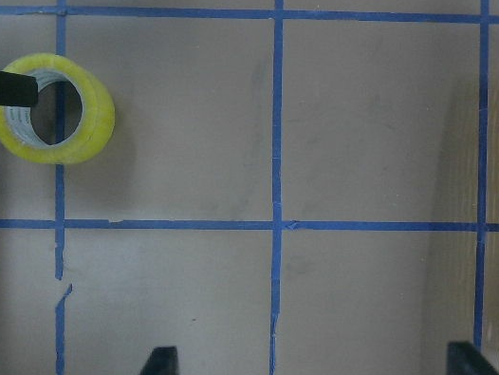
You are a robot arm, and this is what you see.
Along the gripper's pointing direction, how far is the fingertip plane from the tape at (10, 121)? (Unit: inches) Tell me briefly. Looks like 11.6 inches.
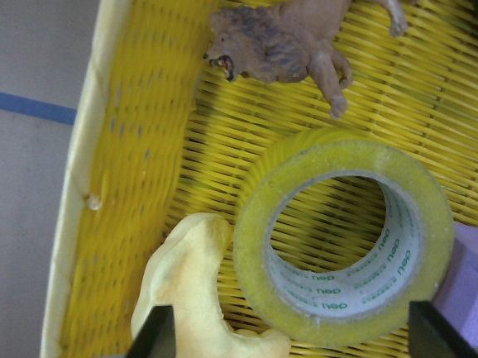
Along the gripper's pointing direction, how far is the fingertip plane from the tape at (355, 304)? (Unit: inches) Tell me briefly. Looks like 1.9 inches.
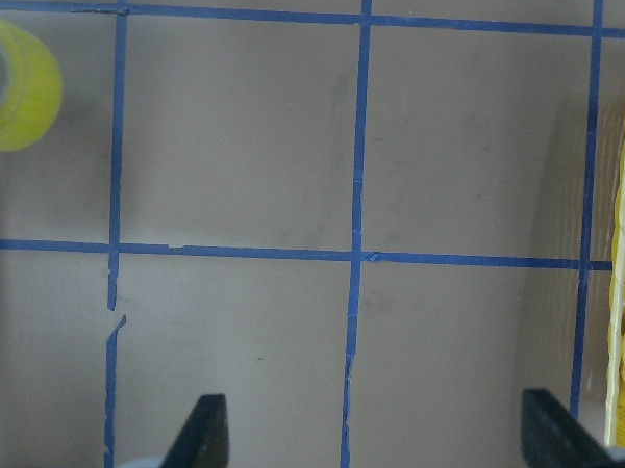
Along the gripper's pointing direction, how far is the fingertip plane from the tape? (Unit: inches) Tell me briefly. Looks like 10.5 inches.
